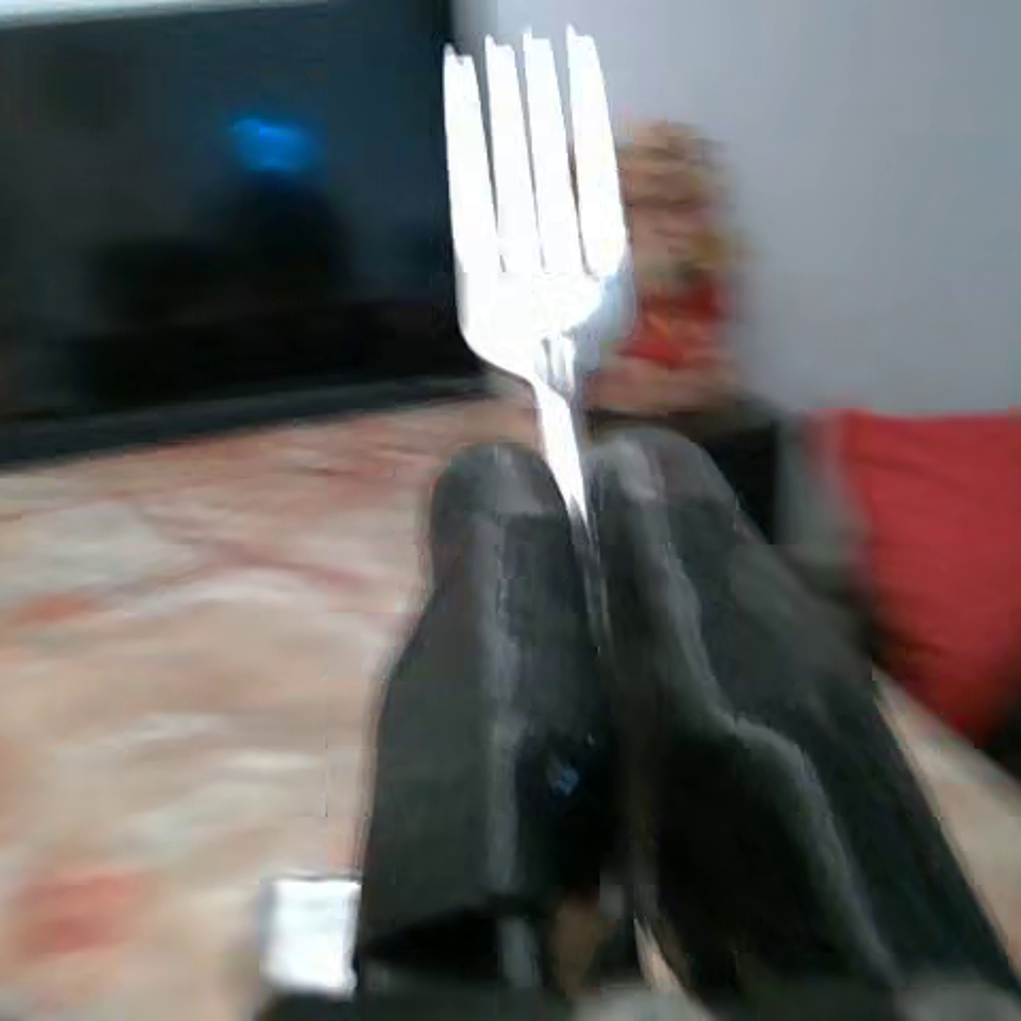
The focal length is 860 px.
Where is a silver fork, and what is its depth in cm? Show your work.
Location: (541, 256)
Endpoints: (460, 308), (633, 285)
Size in the image = √((633 - 460)² + (308 - 285)²) = 175 px
True size ≈ 2.4 cm
Depth = focal length × true size / size in the image = 860 × 2.4 / 175 = 11.8 cm
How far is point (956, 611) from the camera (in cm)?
82.0
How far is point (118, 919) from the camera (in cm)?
33.0
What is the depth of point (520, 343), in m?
0.12
